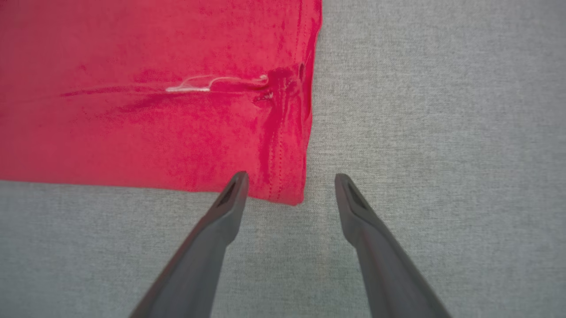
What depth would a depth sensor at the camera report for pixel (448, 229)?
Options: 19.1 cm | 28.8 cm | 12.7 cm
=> 12.7 cm
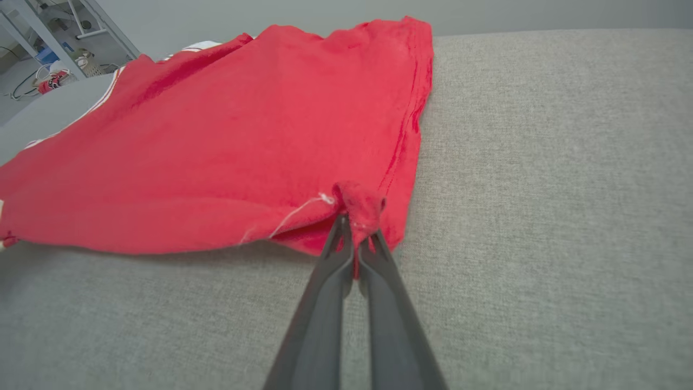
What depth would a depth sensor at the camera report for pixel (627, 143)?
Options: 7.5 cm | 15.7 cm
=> 15.7 cm
